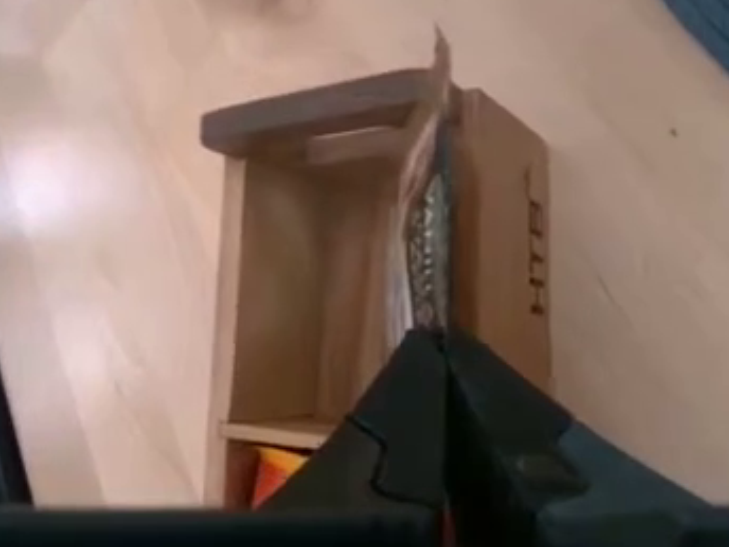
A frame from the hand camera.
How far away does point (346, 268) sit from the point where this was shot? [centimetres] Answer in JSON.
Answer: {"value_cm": 21.6}
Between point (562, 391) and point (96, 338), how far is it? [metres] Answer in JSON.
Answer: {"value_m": 0.202}
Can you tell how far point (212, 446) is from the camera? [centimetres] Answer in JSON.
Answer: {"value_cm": 18.7}
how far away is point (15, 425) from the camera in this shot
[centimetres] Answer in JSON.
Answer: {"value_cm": 32.2}
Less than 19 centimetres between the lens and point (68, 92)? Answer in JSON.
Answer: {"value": false}
